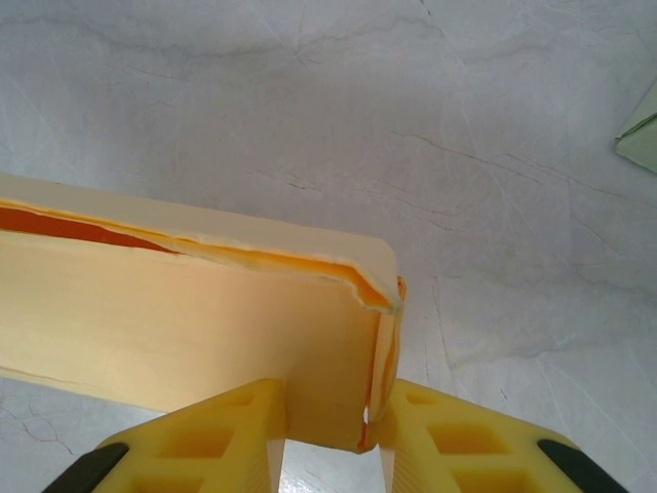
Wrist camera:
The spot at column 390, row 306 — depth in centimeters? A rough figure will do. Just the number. 9
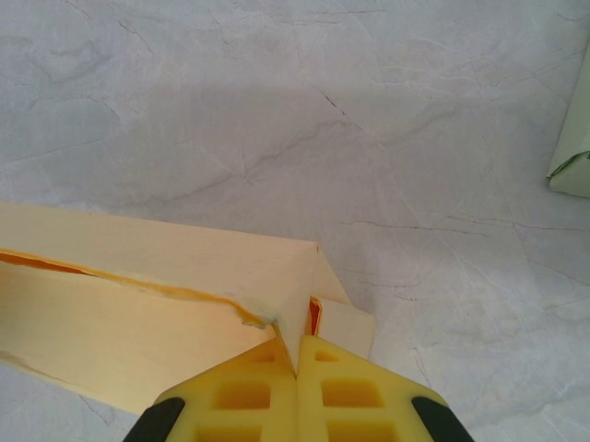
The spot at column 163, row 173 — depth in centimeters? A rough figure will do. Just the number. 25
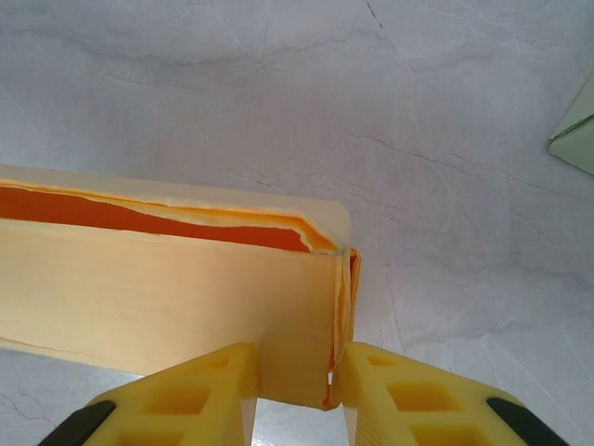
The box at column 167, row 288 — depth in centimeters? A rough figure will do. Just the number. 9
